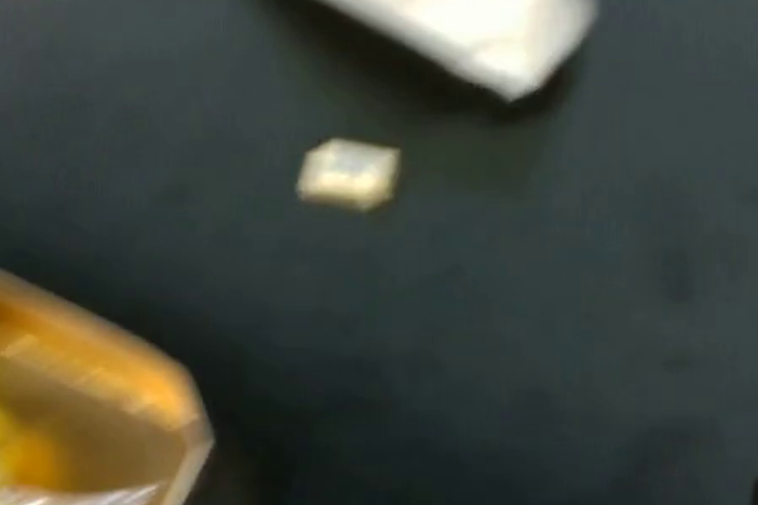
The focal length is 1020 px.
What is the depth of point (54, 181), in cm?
48.0
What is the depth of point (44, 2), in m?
0.533
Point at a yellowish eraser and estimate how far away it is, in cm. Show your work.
Pixel: (345, 173)
Opposite edges: (303, 165), (396, 182)
Size in the image = √((396 − 303)² + (182 − 165)²) = 95 px
Actual size ≈ 4.5 cm
Distance = focal length × actual size / size in the image = 1020 × 4.5 / 95 = 48.3 cm
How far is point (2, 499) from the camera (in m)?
0.375
